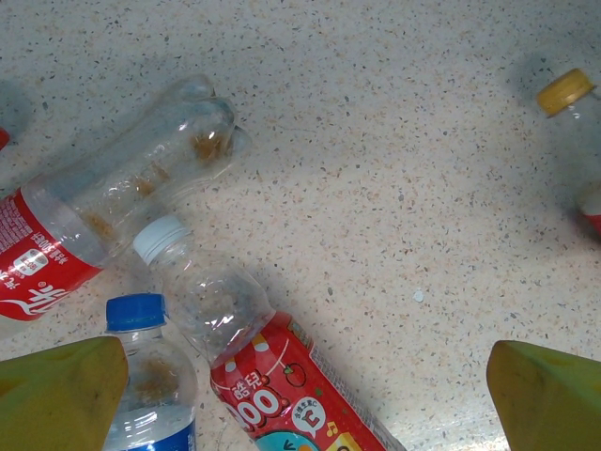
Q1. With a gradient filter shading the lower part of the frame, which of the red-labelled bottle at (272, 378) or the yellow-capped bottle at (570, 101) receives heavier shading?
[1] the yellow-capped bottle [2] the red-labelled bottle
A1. [2]

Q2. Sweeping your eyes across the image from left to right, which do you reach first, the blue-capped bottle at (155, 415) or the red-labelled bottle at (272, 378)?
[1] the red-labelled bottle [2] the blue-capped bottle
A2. [2]

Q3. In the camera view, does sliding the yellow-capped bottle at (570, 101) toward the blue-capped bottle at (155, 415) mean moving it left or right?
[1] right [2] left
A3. [2]

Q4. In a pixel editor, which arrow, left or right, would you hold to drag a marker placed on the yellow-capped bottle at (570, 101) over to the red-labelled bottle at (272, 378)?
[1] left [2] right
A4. [1]

